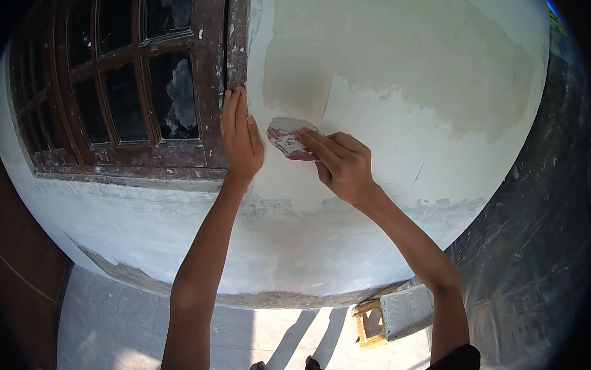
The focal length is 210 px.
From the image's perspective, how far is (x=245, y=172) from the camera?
0.35 m

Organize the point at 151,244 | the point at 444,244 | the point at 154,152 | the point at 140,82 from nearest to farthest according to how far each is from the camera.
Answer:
the point at 140,82 → the point at 154,152 → the point at 151,244 → the point at 444,244

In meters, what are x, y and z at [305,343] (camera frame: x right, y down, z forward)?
(0.077, 1.059, 1.066)

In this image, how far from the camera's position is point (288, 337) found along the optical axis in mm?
1095

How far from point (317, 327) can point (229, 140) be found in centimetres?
137.7

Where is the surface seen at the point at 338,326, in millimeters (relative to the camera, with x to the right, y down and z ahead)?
(307, 986, 1158)

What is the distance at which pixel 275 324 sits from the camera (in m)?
1.16

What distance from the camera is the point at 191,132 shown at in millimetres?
381

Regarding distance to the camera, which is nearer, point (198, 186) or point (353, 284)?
point (198, 186)

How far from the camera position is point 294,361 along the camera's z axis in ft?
3.12

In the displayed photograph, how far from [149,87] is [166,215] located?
342 mm

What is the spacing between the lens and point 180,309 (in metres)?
0.19

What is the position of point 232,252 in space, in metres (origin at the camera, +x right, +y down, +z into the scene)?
(-0.208, 0.225, 0.634)

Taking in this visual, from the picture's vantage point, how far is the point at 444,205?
20.70 inches

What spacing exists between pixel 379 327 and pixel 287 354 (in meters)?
0.69

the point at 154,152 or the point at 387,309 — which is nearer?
the point at 154,152

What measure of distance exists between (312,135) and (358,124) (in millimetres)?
116

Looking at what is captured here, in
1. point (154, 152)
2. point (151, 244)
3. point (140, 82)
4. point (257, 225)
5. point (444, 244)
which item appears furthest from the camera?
point (444, 244)

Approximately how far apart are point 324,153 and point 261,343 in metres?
1.36

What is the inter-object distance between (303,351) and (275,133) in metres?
1.39

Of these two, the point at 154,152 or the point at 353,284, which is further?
the point at 353,284

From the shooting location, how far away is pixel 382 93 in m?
0.30

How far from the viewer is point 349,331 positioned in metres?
1.14
